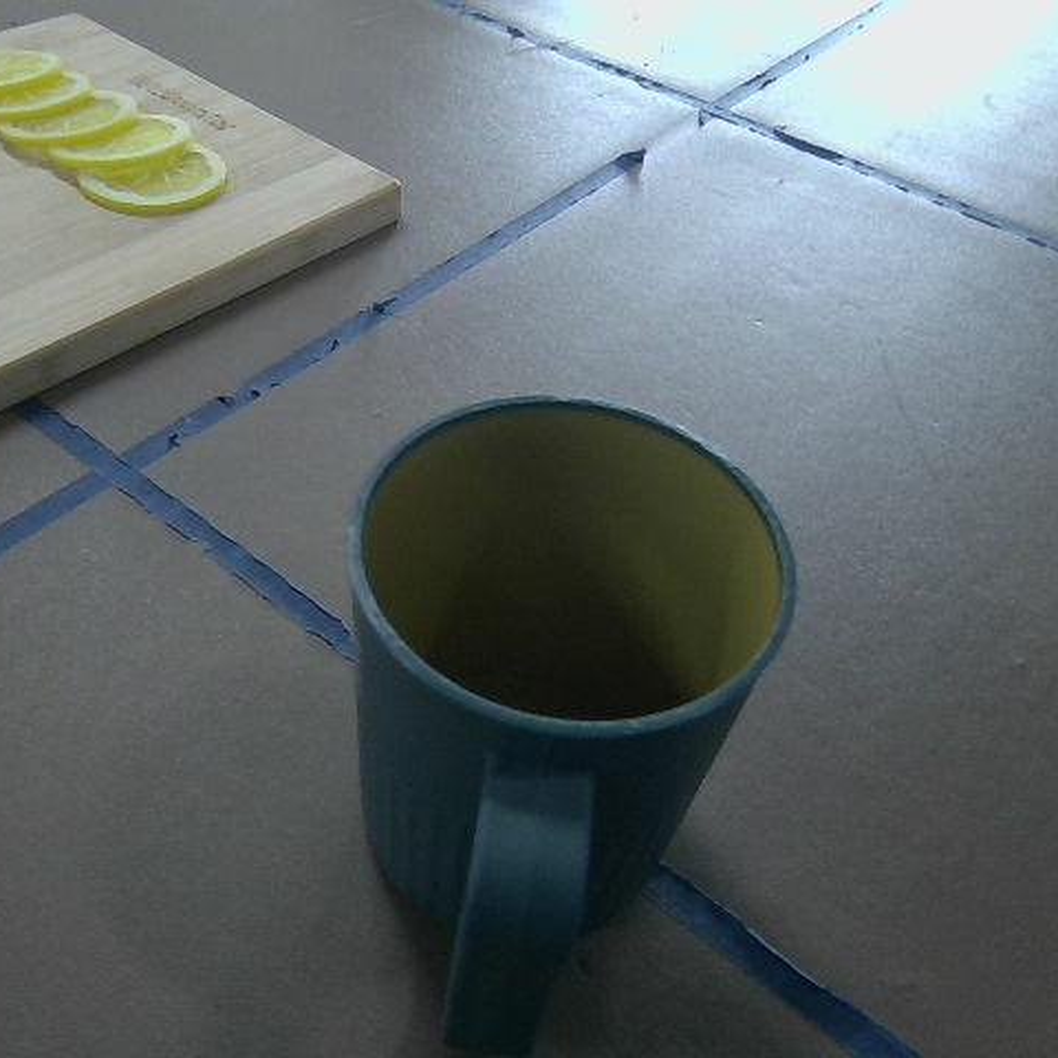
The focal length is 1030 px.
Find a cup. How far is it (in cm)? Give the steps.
Location: (569, 571)
Endpoints: (393, 883), (654, 418)
Size in pixels = sqrt((654 - 393)^2 + (883 - 418)^2) = 533 px
Actual size: about 11.9 cm
Depth = focal length * actual size / size in pixels = 1030 * 11.9 / 533 = 23.0 cm
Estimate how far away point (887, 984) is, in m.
0.23
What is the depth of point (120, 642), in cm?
28.1
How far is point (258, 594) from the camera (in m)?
0.30
